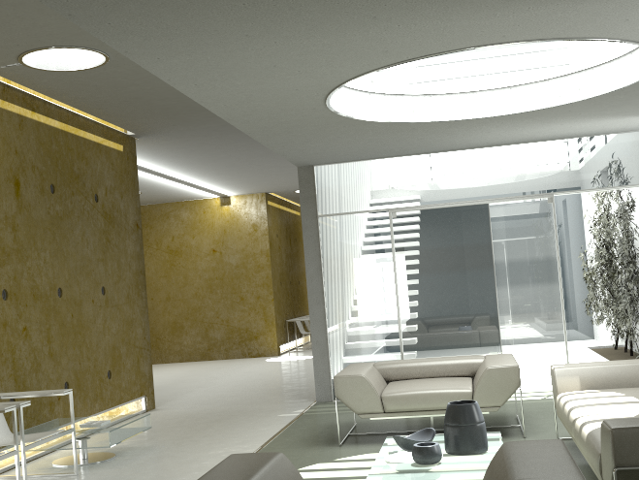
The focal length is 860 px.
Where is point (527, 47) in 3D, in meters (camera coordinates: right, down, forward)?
(1.56, -1.45, 6.54)

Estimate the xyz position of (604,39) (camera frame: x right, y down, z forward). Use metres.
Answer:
(1.77, -1.25, 5.43)

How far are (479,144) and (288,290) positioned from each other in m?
9.83

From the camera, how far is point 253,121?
709 cm

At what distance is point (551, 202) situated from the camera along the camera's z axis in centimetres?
937

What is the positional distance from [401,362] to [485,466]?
2.76m

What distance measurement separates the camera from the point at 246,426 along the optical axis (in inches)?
330

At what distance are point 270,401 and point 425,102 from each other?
4.23 metres

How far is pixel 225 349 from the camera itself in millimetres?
17317

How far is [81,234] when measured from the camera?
8.77 meters

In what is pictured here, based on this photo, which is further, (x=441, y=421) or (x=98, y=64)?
(x=441, y=421)

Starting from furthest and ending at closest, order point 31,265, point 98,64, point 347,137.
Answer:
point 347,137 → point 31,265 → point 98,64

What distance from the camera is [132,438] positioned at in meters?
8.15

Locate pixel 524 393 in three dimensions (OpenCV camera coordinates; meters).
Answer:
(2.18, 1.63, 9.18)

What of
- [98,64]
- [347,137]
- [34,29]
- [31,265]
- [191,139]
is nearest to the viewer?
[34,29]

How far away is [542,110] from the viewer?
766 cm

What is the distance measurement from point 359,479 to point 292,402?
420 cm

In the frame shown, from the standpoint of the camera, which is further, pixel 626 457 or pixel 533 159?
pixel 533 159

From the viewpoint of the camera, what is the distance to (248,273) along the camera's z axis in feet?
56.7

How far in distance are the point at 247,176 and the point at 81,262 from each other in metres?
6.38

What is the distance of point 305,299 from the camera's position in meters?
20.6

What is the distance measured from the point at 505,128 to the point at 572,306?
7.60m

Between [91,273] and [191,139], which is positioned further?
[191,139]
